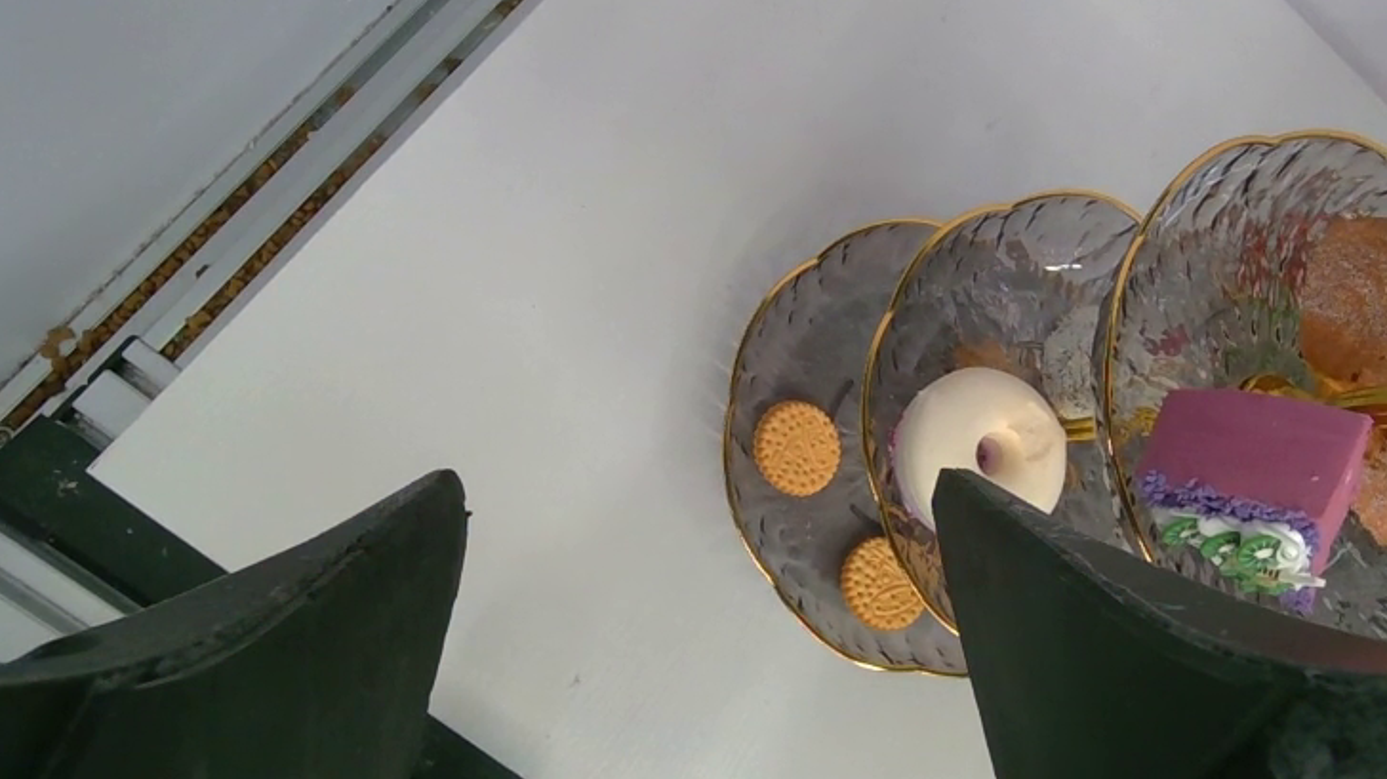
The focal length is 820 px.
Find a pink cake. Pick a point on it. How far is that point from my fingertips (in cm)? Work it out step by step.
Where the fingertips would meet: pixel (700, 487), depth ≈ 14.9 cm
Pink cake: pixel (1252, 454), depth ≈ 20.4 cm
Ahead = object depth - fingertip depth = 20.4 - 14.9 = 5.5 cm
Right of the fingertips ≈ 13.8 cm
Down from the fingertips ≈ -0.1 cm
Straight-line distance = √(ahead² + right² + down²) = √(5.5² + 13.8² + (-0.1)²) = 14.9 cm
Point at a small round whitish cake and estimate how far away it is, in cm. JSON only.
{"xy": [976, 425], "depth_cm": 30.9}
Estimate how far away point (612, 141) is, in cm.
43.6
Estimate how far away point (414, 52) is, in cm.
45.0
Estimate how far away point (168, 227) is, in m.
0.41
